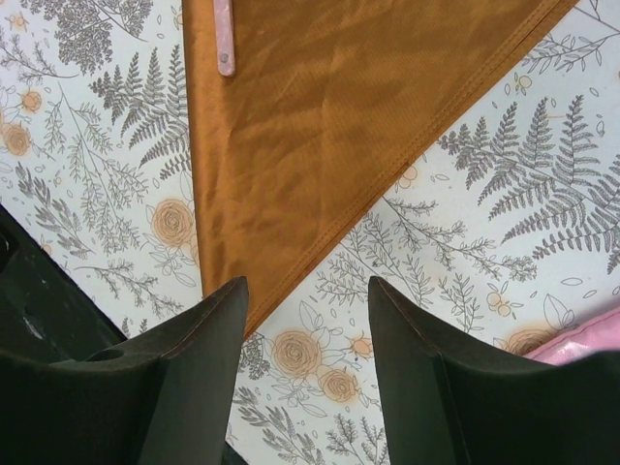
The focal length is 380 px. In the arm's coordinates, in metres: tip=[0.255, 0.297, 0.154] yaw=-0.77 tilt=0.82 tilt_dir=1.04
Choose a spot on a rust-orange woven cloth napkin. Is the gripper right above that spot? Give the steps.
Rust-orange woven cloth napkin: pixel (345, 87)
Where the gripper would land: (354, 248)
Offset right in the image ≈ -0.006 m
Offset up in the image ≈ 0.114 m
Image right, in the arm's axes = (cos(yaw), sin(yaw)) = (cos(-0.77), sin(-0.77)) = (0.718, -0.696)
Image up, in the arm's axes = (-sin(yaw), cos(yaw)) = (0.696, 0.718)
Move = offset right × image right + offset up × image up = -0.006 × (0.718, -0.696) + 0.114 × (0.696, 0.718) = (0.075, 0.086) m
Goal = tip + move = (0.255, 0.297) + (0.075, 0.086) = (0.330, 0.383) m
Distance to move = √(0.075² + 0.086²) = 0.114 m
Lined up (within 0.02 m)? 0.114 ≥ 0.02, so no
